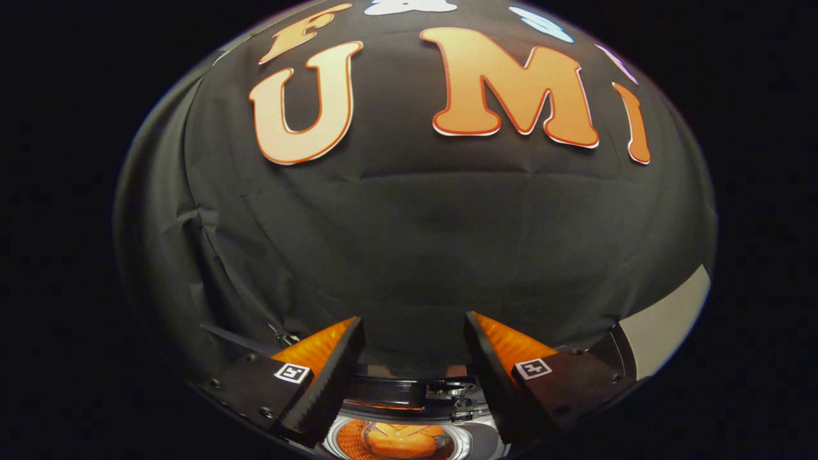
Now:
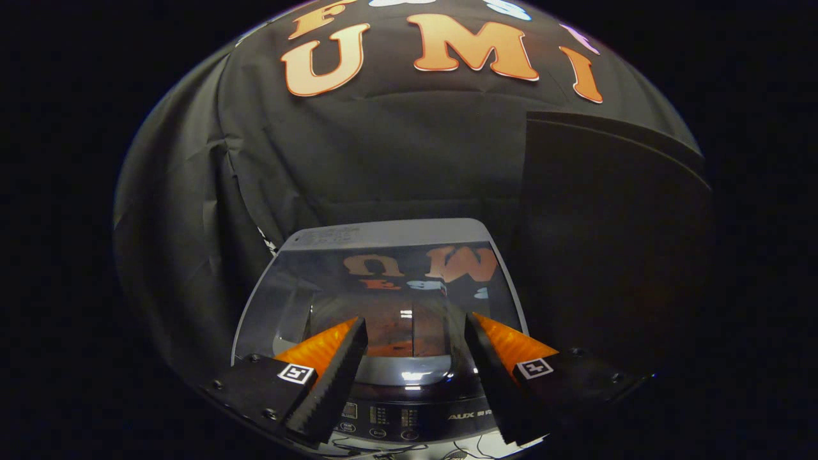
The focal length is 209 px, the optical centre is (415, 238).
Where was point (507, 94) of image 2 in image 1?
[560, 173]
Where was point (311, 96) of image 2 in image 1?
[289, 166]
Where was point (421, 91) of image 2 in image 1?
[442, 170]
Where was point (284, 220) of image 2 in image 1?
[278, 301]
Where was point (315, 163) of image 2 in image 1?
[305, 253]
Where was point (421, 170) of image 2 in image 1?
[436, 277]
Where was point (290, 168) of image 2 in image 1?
[278, 252]
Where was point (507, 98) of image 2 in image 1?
[557, 182]
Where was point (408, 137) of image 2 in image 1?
[421, 238]
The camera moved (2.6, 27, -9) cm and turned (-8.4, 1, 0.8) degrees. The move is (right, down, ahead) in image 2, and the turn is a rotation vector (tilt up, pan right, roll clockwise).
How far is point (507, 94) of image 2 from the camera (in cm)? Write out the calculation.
Match in image 1: (560, 173)
Lens distortion: too large to triangulate
Estimated depth ≈ 41.5 cm
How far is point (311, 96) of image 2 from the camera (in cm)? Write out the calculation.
Match in image 1: (289, 166)
Lens distortion: too large to triangulate
Estimated depth ≈ 45.8 cm
